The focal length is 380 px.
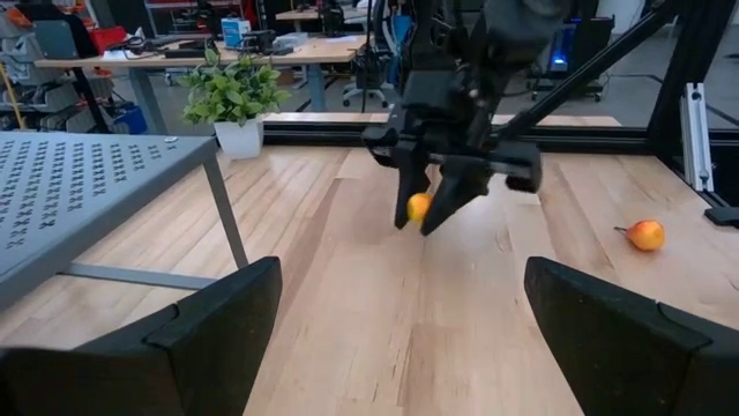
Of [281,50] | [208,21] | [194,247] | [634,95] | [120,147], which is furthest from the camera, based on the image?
[634,95]

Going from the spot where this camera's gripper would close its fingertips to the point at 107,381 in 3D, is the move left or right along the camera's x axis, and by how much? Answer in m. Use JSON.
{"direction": "left", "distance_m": 0.043}

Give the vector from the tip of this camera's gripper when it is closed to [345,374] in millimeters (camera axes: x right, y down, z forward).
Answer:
(-30, 103, 169)

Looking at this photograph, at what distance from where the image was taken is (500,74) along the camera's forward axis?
34.1 cm

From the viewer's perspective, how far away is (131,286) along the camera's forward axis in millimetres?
375

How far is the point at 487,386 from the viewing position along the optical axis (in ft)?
0.871

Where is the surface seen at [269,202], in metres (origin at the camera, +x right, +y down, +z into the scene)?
(-0.138, -0.012, 0.503)

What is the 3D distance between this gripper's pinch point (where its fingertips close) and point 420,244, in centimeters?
30.4

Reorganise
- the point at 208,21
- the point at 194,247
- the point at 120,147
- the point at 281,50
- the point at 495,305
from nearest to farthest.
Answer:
the point at 120,147, the point at 495,305, the point at 194,247, the point at 281,50, the point at 208,21

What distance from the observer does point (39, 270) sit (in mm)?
164

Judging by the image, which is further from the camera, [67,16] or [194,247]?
[67,16]

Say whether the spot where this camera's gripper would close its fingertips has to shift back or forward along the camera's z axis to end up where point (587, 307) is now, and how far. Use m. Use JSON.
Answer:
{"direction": "back", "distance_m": 0.029}

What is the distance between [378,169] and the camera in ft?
1.887

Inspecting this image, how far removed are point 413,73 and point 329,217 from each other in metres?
0.204

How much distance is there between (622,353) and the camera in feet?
0.235

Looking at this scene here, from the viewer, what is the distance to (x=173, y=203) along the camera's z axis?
513 millimetres

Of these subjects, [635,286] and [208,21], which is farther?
[208,21]

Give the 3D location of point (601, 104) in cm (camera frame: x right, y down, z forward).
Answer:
(201.9, -94.7, 327.7)

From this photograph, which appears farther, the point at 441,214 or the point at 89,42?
the point at 89,42

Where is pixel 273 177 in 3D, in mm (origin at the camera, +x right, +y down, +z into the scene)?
(-151, -52, 568)

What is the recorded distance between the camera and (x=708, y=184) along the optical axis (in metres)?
0.478

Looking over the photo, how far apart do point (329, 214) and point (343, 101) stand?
3.265 metres

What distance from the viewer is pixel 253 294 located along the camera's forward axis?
0.087 meters

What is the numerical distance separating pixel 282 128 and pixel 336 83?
10.810ft

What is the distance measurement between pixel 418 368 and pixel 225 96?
0.467m

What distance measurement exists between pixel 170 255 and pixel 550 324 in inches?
16.48

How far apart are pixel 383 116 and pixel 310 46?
1570 mm
